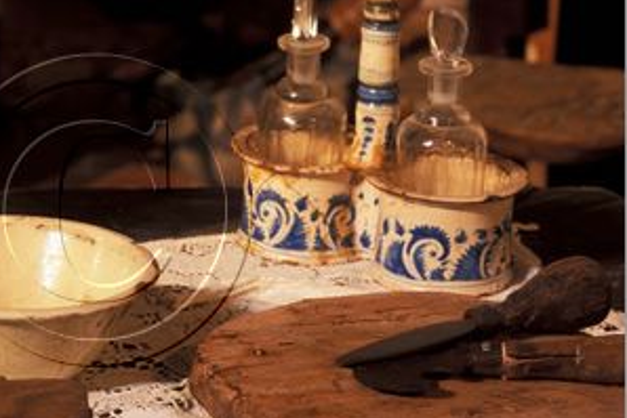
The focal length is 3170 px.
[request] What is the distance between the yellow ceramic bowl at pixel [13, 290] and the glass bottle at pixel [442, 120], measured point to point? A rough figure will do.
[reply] 1 foot
